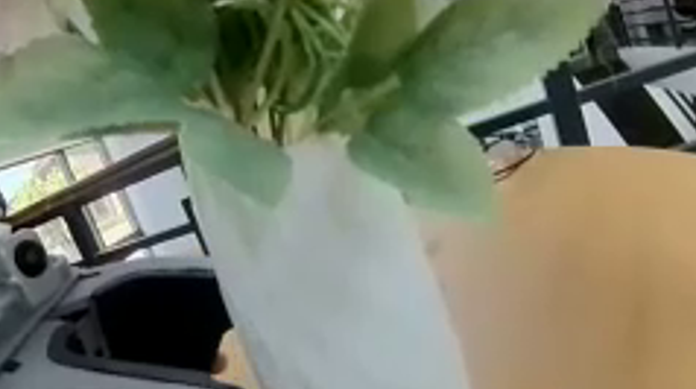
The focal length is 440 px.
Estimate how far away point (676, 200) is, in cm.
32.0
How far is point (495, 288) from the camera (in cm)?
33.2
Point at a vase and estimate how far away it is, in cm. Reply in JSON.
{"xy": [326, 279], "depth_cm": 13.1}
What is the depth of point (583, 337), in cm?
23.6
